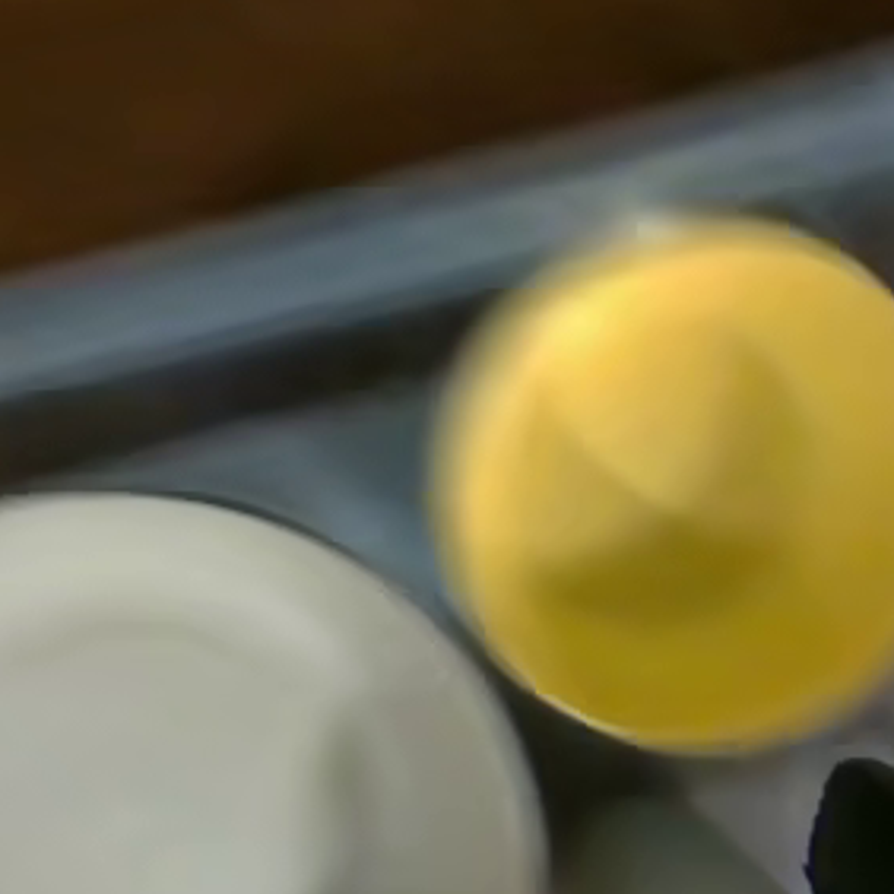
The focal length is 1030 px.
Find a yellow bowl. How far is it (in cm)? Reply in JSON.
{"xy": [708, 480], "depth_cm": 27.6}
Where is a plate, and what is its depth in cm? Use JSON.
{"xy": [115, 756], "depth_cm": 28.2}
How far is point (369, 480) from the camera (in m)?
0.299
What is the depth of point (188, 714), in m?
0.282
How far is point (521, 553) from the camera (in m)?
0.275
